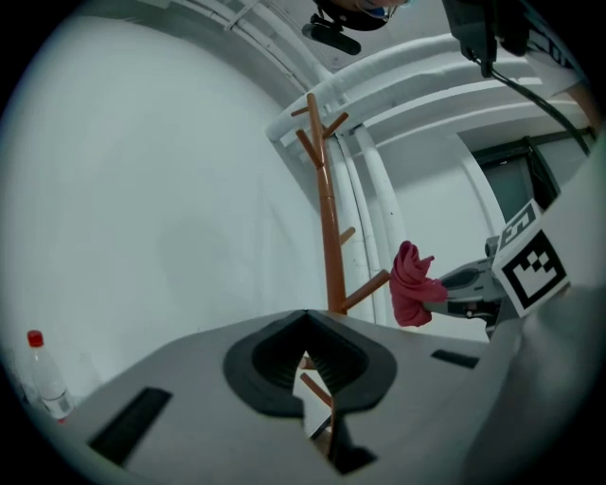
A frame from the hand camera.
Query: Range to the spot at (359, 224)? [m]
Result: 0.639 metres
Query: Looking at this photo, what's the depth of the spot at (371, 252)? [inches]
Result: 23.6 inches
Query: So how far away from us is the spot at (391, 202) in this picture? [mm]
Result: 537 millimetres
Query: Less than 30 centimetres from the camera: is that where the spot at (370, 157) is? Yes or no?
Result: No
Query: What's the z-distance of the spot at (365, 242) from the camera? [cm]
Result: 62.0 centimetres
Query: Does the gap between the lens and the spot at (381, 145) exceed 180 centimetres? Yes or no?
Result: No
